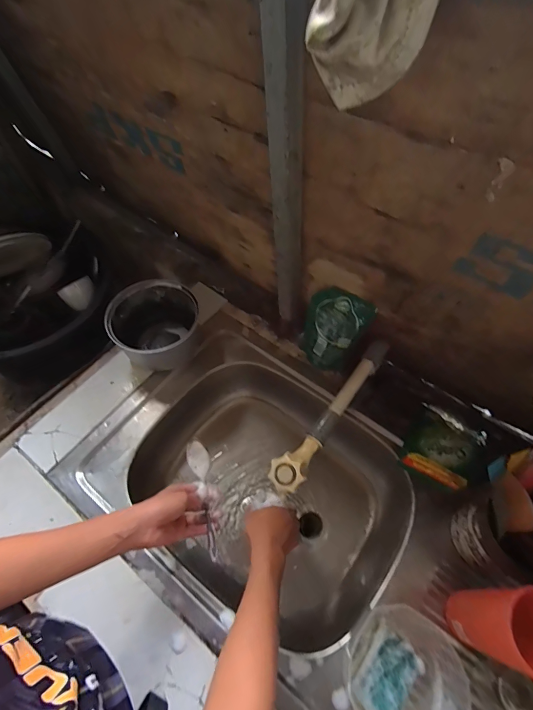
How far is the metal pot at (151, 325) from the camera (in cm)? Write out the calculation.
Edge pixels: (104, 324), (198, 324)
Actual span ≈ 18.9 cm
Span in the image = 198 − 104 = 94 px
Focal length ≈ 370 px
Depth = focal length × actual span / span in the image = 370 × 18.9 / 94 = 74.4 cm
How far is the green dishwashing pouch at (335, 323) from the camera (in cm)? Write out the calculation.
Edge pixels: (356, 295), (309, 362)
Actual span ≈ 15.7 cm
Span in the image = √((356 − 309)² + (362 − 295)²) = 82 px
Depth = focal length × actual span / span in the image = 370 × 15.7 / 82 = 70.8 cm
